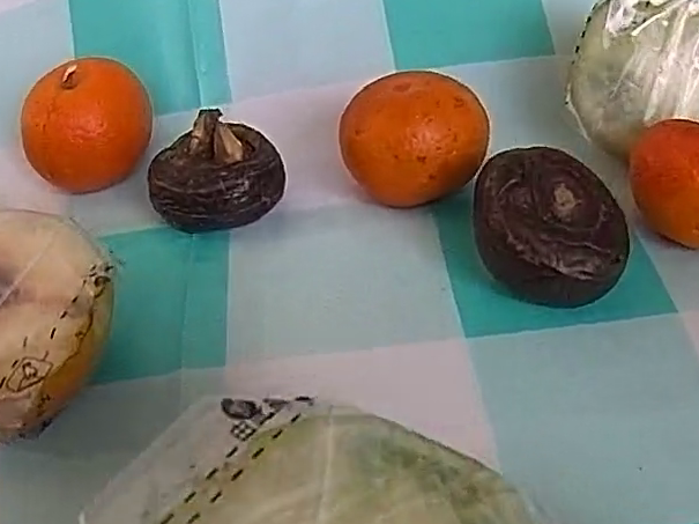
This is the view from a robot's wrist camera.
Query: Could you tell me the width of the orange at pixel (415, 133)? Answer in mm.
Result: 41 millimeters
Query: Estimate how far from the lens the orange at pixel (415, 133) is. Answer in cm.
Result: Somewhere near 18.1 centimeters.
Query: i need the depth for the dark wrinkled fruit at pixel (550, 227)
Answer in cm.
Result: Looks like 16.2 centimeters.
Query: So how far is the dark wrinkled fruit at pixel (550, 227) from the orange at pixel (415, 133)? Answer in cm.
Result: Roughly 4.5 centimeters.
